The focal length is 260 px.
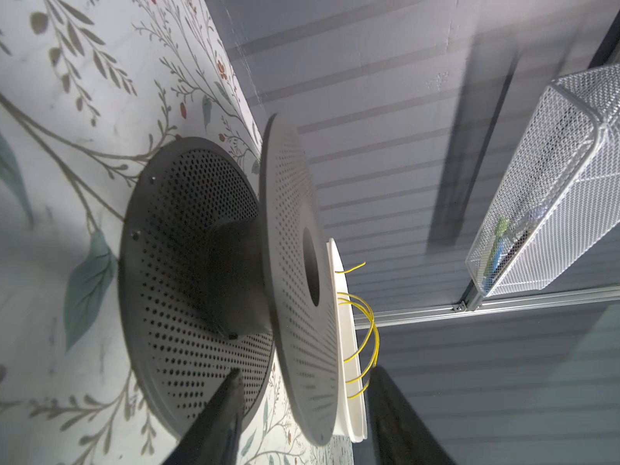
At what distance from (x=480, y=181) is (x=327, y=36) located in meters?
0.37

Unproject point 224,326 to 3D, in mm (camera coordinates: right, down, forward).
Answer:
(-56, 58, 172)

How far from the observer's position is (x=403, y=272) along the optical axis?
2.414 ft

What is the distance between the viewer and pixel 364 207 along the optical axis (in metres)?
0.53

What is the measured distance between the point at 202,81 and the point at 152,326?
176mm

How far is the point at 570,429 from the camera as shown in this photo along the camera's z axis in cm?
70.5

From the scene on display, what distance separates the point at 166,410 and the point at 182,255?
0.231ft

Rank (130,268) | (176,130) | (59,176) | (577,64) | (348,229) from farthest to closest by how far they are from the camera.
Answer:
1. (348,229)
2. (577,64)
3. (176,130)
4. (130,268)
5. (59,176)

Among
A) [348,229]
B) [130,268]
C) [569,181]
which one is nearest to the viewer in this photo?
[130,268]

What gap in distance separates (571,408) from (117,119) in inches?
44.45

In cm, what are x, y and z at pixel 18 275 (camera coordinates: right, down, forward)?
(-8.6, 1.2, 7.6)

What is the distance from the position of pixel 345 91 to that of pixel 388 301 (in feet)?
2.29

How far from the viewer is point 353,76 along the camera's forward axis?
1.102ft

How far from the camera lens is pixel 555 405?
2.417ft

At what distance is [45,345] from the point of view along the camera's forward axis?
79 mm

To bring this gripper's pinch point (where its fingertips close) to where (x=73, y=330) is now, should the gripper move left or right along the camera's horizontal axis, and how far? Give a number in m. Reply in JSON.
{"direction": "left", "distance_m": 0.079}

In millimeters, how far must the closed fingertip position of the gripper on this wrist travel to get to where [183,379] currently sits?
77

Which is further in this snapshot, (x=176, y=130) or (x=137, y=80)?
(x=176, y=130)

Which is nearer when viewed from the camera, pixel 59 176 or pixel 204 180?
pixel 59 176

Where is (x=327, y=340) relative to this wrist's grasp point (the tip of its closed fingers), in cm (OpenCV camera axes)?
(1.5, 2.3, 9.7)

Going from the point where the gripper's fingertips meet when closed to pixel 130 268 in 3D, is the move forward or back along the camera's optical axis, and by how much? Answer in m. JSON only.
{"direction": "forward", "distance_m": 0.018}

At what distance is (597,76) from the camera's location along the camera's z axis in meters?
0.30

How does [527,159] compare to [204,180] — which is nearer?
[204,180]

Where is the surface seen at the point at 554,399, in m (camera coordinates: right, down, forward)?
(0.690, 0.440, 0.743)

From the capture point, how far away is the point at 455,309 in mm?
909

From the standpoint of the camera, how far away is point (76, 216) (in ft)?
0.31

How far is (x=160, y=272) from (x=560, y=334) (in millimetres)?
1134
